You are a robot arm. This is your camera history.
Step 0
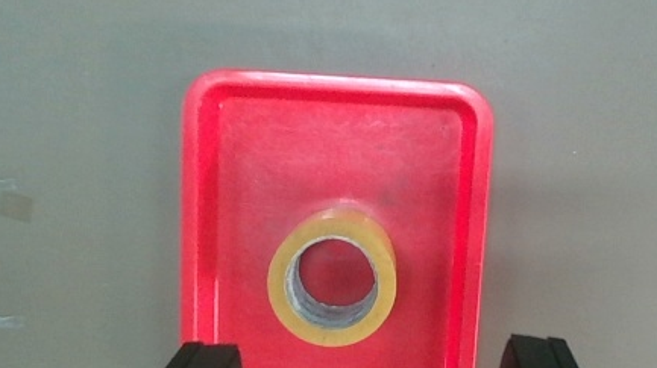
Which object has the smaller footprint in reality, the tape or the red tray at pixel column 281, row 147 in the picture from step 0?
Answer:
tape
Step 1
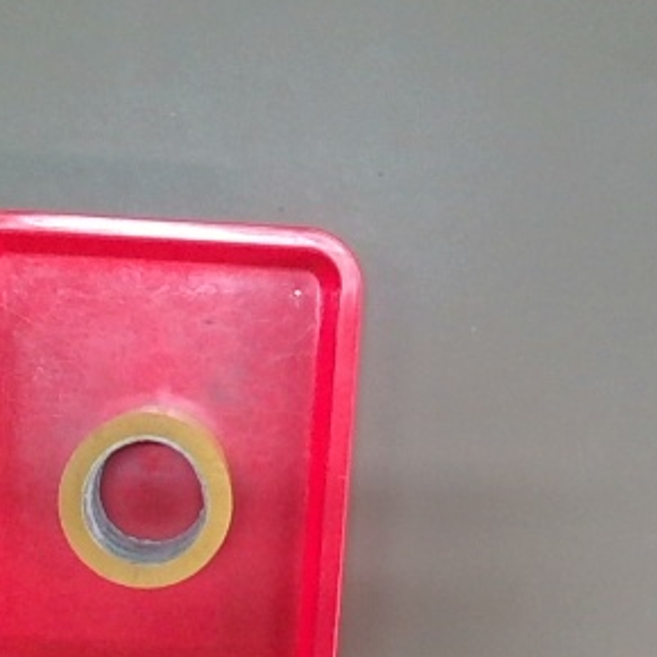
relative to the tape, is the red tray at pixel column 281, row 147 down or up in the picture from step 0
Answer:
up
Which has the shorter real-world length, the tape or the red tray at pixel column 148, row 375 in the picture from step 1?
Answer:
tape
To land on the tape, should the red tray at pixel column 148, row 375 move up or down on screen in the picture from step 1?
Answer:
down
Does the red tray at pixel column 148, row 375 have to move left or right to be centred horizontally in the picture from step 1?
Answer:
right
